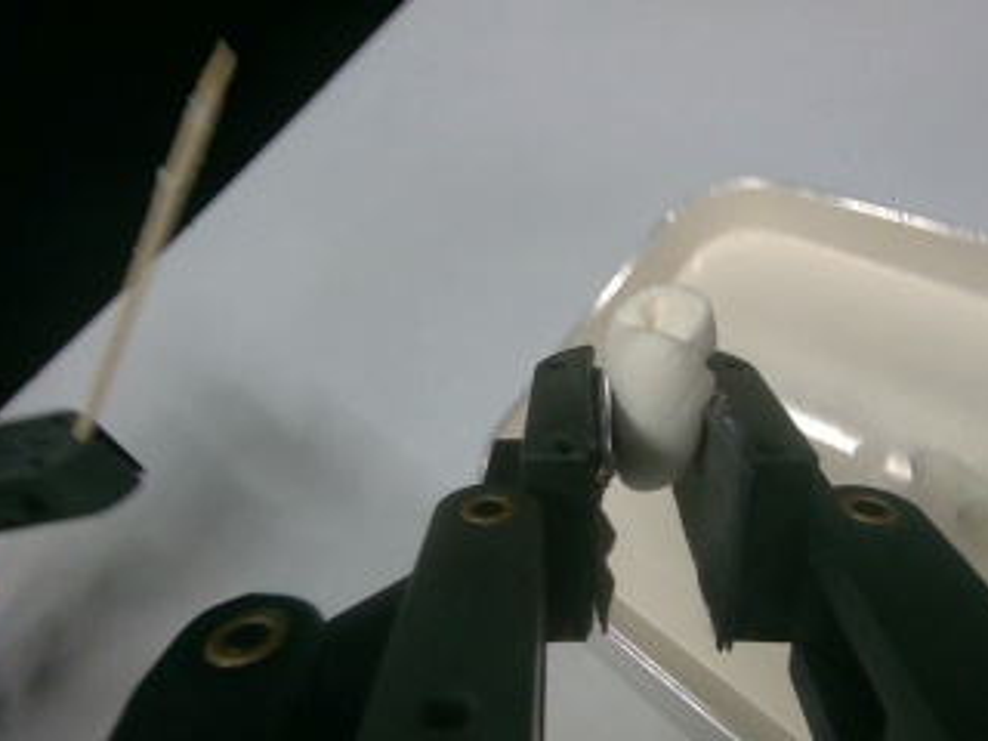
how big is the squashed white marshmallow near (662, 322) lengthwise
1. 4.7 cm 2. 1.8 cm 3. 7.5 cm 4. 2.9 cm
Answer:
4
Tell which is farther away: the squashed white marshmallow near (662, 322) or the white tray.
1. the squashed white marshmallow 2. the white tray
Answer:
2
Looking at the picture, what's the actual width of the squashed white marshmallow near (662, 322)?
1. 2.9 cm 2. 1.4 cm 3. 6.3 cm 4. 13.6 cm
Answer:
2
